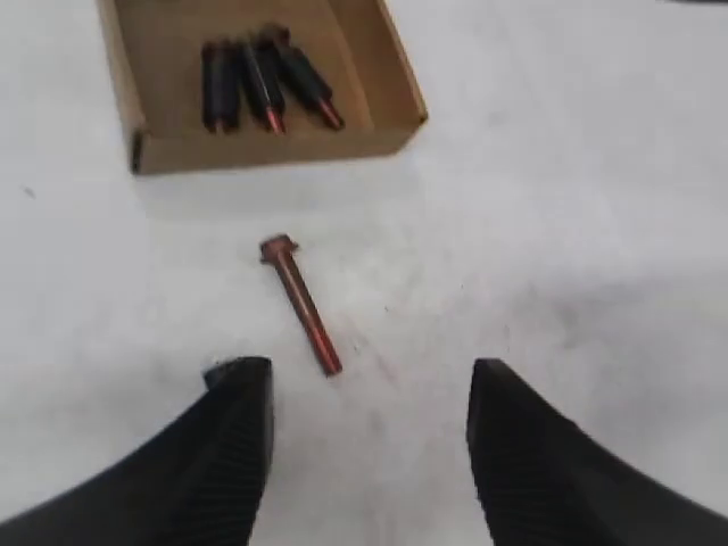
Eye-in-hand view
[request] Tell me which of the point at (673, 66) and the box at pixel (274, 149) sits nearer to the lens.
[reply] box at pixel (274, 149)
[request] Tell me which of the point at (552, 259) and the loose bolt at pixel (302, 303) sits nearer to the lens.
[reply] loose bolt at pixel (302, 303)
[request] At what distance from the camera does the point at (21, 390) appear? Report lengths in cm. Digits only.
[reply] 22.2
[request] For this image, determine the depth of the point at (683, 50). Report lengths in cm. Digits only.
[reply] 55.8
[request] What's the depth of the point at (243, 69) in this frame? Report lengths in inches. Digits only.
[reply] 12.6
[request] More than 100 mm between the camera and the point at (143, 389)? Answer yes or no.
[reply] yes
